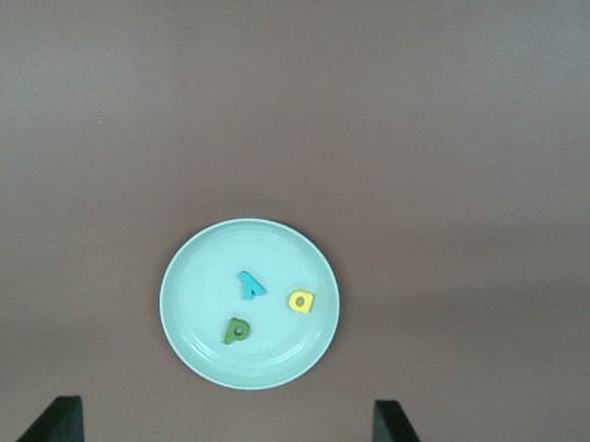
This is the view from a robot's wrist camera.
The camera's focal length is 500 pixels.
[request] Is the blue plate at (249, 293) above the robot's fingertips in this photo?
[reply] Yes.
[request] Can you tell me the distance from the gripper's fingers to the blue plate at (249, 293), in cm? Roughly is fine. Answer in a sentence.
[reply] From the fingertips, the distance to the blue plate at (249, 293) comes to 40 cm.
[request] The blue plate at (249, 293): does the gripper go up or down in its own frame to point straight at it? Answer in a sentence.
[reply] For pointing at the blue plate at (249, 293), the required vertical shift in the end effector's frame is down.
